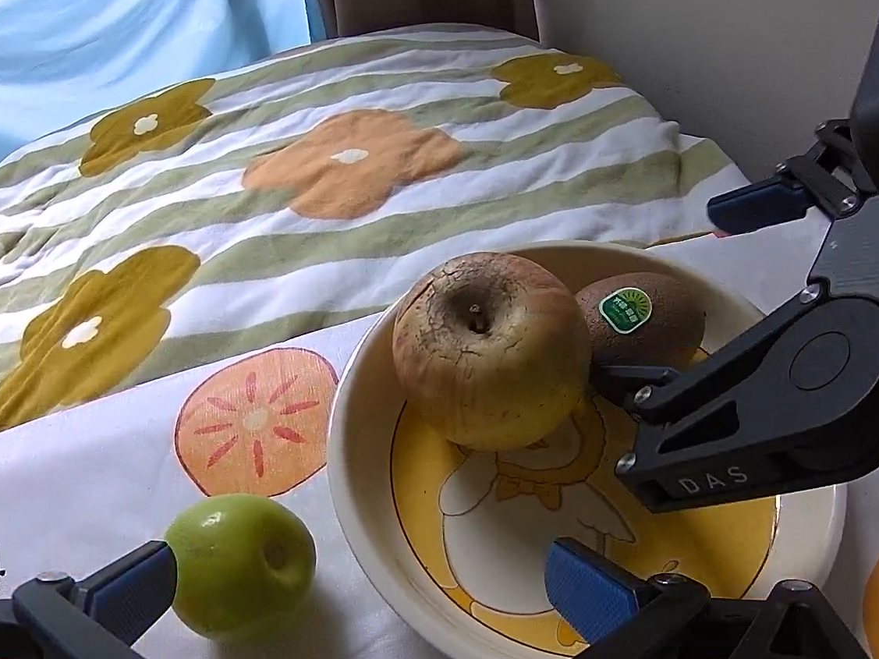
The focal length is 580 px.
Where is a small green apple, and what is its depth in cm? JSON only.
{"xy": [246, 568], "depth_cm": 17.6}
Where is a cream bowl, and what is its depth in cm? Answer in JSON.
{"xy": [363, 497], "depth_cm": 20.0}
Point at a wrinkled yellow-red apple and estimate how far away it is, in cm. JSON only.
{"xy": [487, 349], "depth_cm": 18.5}
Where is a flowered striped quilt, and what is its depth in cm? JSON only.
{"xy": [214, 186], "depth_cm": 74.8}
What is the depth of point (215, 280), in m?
0.606
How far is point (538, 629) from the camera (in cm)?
18.2
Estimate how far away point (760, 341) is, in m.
0.127
